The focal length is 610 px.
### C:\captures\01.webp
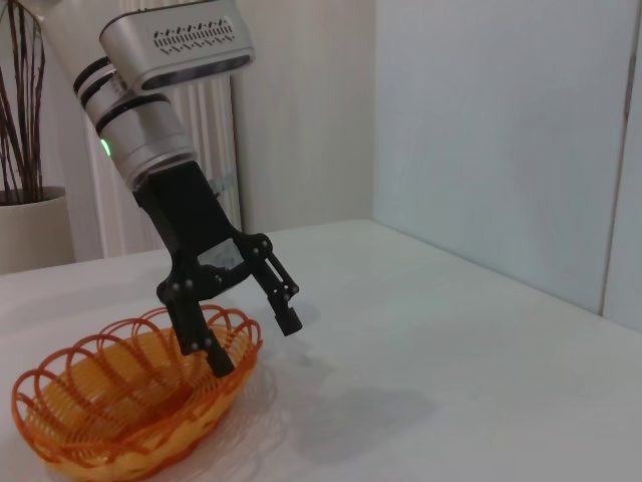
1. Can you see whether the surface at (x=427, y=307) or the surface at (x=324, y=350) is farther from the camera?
surface at (x=427, y=307)
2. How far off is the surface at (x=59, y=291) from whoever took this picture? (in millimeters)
651
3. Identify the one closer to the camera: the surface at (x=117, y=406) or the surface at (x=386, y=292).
surface at (x=117, y=406)
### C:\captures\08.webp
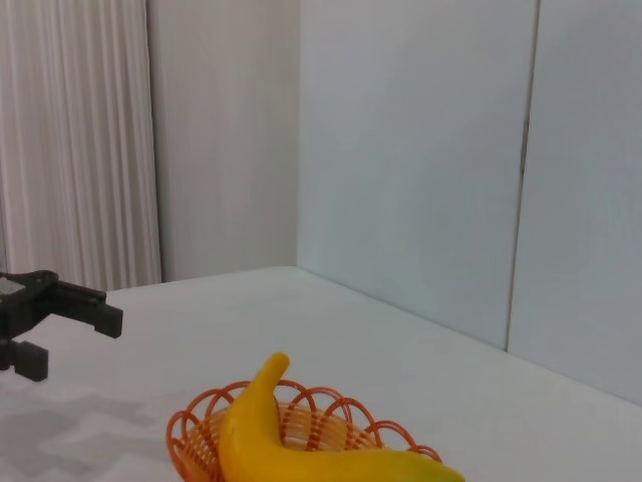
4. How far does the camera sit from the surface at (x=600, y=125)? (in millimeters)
490
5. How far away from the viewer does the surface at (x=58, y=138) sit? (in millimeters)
1391
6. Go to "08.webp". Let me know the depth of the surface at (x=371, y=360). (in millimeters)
574
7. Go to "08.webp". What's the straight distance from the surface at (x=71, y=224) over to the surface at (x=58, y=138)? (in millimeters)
201
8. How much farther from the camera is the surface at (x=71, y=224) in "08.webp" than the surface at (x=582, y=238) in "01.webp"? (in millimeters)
893
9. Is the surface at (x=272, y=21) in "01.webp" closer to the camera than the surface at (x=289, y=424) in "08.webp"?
No
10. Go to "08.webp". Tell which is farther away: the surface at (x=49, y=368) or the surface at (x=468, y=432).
surface at (x=49, y=368)
